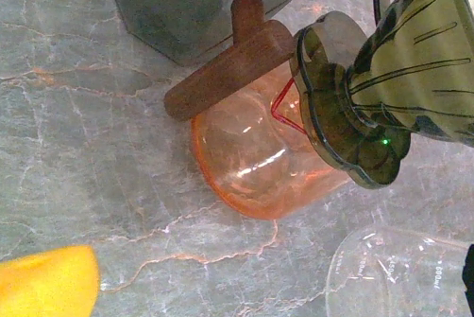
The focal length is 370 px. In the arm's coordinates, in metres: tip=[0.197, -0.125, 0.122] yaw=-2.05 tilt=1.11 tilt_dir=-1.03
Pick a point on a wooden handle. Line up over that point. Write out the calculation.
Wooden handle: at (228, 68)
Spot straight below the gripper: (98, 275)
Offset right in the picture ~ 0.019 m
Offset up in the picture ~ 0.090 m
Picture right, in the arm's axes = (cos(yaw), sin(yaw)) = (cos(-2.05), sin(-2.05)) = (-0.461, -0.887)
Picture up, in the arm's axes = (-sin(yaw), cos(yaw)) = (0.887, -0.461)
Move = offset right * picture right + offset up * picture up = 0.019 * (-0.461, -0.887) + 0.090 * (0.887, -0.461) = (0.071, -0.058) m
Target = tip + move = (0.197, -0.125) + (0.071, -0.058) = (0.268, -0.183) m
Distance to move = sqrt(0.071**2 + (-0.058)**2) = 0.092 m
Lined up before the move (within 0.02 m)? 0.092 >= 0.02, so no
